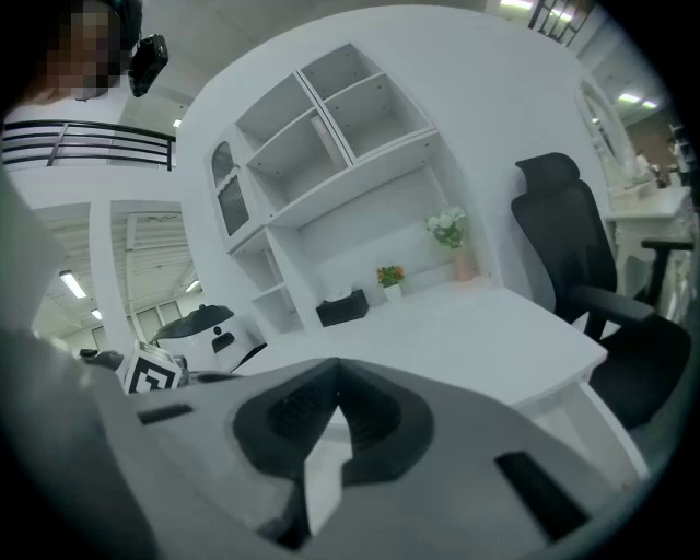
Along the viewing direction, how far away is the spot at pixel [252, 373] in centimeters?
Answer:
Close to 49.2 cm.
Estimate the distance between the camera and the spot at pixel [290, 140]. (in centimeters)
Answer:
56.5 cm or so.
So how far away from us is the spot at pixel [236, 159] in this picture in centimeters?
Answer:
Depth: 58.5 cm.
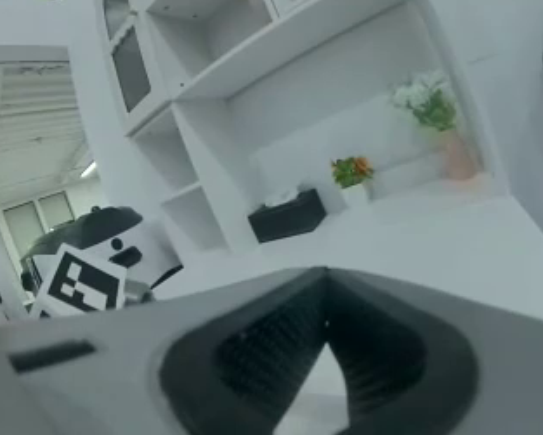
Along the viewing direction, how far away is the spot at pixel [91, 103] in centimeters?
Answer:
Close to 144.9 cm.
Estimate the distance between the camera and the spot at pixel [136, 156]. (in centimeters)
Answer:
90.6 cm or so.
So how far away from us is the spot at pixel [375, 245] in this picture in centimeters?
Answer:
Depth: 49.7 cm.
